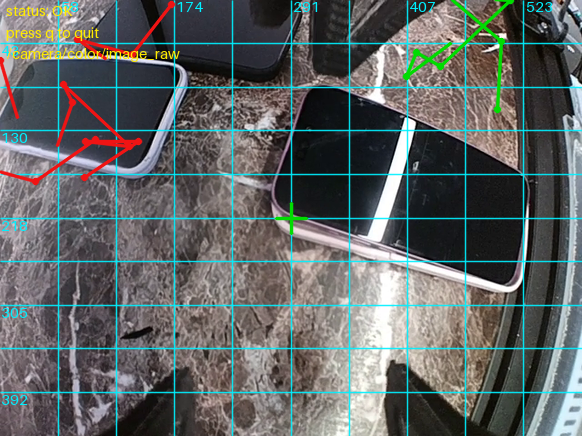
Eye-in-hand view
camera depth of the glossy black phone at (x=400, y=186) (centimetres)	14.4
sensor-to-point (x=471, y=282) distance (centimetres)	14.4
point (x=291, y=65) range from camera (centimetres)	18.1
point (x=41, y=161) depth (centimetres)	16.3
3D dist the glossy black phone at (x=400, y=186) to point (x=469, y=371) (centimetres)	11.3
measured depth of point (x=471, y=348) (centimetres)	14.4
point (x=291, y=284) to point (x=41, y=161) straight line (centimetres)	18.1
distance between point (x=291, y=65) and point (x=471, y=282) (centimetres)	16.6
